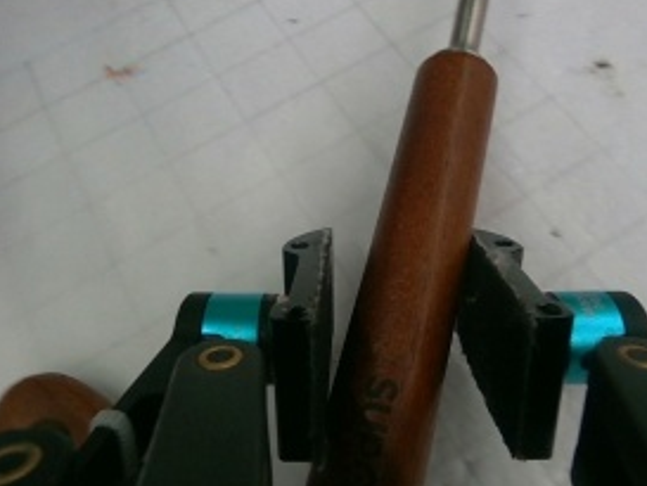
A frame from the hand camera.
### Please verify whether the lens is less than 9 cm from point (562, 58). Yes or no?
No

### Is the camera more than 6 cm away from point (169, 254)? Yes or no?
Yes

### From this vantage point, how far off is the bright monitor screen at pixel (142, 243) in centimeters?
Not in this picture

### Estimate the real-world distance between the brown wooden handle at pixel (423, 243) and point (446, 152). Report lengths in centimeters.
1.7

